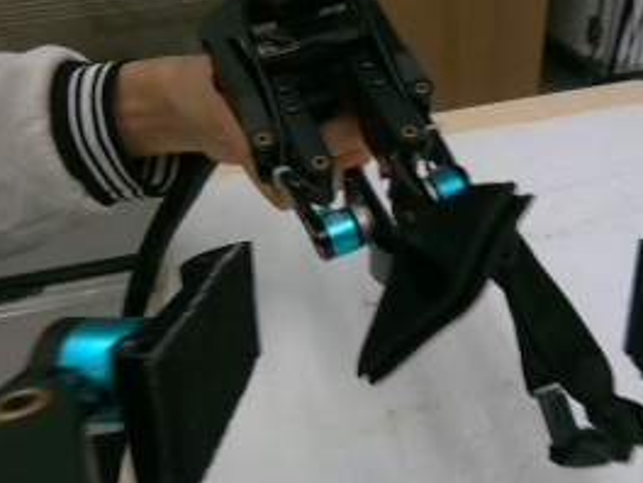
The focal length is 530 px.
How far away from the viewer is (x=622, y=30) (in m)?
1.132

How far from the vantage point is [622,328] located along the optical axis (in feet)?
1.023

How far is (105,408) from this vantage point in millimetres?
73

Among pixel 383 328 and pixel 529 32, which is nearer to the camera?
pixel 383 328

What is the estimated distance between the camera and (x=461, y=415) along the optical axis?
11.15 inches

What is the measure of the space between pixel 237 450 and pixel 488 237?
0.782ft

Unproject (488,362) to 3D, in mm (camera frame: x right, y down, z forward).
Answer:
(101, 73, 309)

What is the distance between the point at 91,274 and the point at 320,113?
1458 mm

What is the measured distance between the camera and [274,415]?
306 mm

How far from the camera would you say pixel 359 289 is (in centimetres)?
38.0

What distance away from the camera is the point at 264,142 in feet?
0.607

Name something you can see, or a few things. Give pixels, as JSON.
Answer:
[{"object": "cloth", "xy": [444, 264]}]

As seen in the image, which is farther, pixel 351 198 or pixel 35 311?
pixel 35 311

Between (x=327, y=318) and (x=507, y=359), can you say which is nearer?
(x=507, y=359)

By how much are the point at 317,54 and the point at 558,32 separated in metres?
2.315

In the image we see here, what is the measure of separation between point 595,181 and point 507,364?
0.229 m

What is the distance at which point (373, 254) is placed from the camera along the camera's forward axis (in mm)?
172

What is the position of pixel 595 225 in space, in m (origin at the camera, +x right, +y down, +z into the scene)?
(0.216, -0.013, 0.395)
